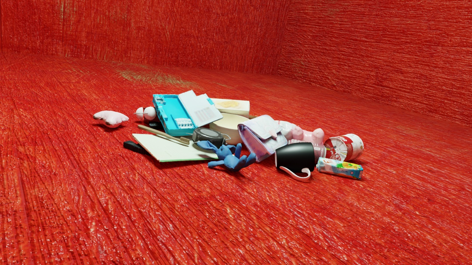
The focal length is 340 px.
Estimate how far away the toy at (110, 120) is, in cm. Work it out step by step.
Edges: (95, 113), (127, 120)
Real size ≈ 10.6 cm
Size in the image = √((127 − 95)² + (120 − 113)²) = 33 px
Distance = focal length × real size / size in the image = 340 × 10.6 / 33 = 109.2 cm
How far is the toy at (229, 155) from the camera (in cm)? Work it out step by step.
Edges: (195, 142), (255, 161)
Real size ≈ 16.5 cm
Size in the image = √((255 − 195)² + (161 − 142)²) = 63 px
Distance = focal length × real size / size in the image = 340 × 16.5 / 63 = 89.0 cm
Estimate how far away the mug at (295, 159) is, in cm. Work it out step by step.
Edges: (275, 162), (315, 162)
Real size ≈ 11.0 cm
Size in the image = 315 − 275 = 40 px
Distance = focal length × real size / size in the image = 340 × 11.0 / 40 = 93.5 cm
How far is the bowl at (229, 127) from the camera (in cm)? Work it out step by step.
Edges: (209, 125), (239, 134)
Real size ≈ 10.4 cm
Size in the image = √((239 − 209)² + (134 − 125)²) = 31 px
Distance = focal length × real size / size in the image = 340 × 10.4 / 31 = 114.1 cm
